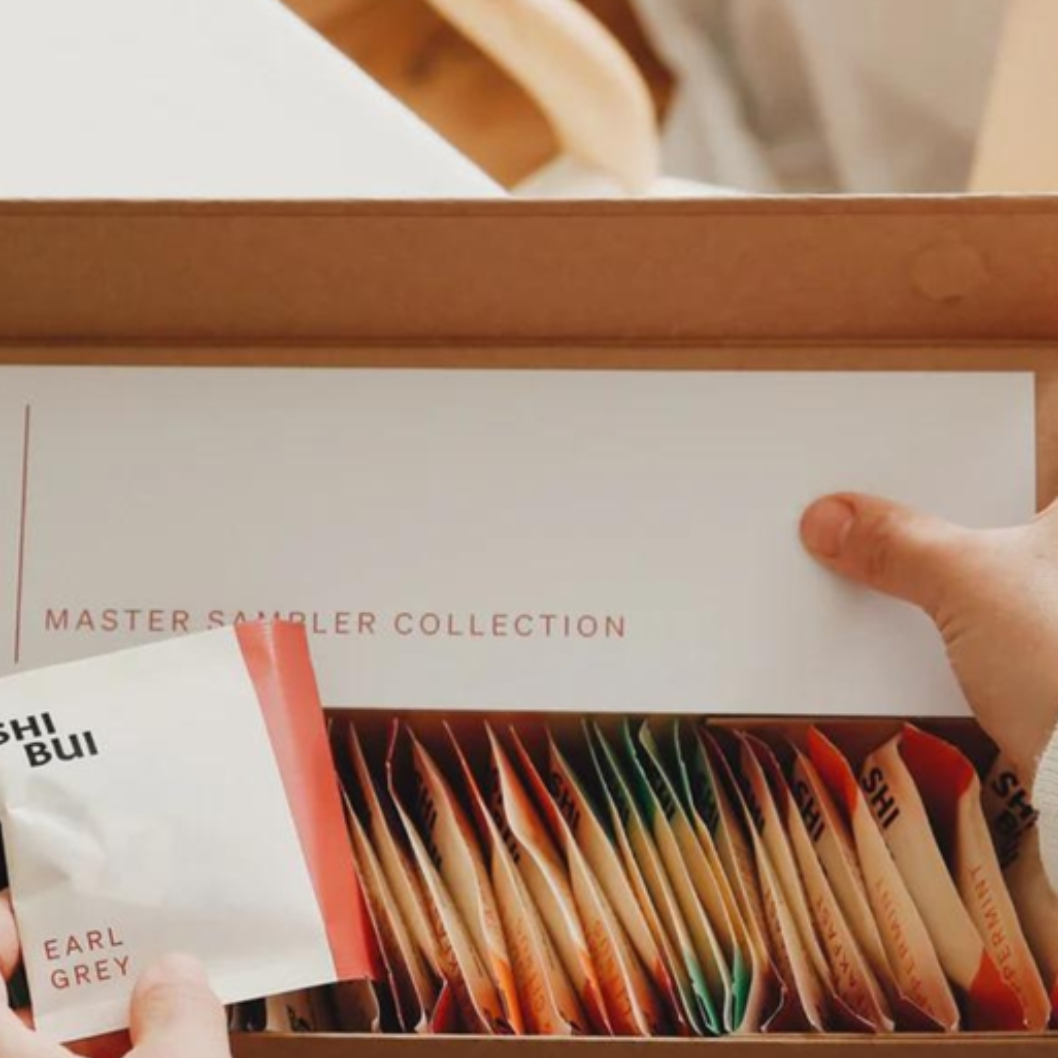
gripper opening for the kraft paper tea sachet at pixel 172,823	3.5 inches
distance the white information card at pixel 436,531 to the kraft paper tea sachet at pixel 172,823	4.3 inches
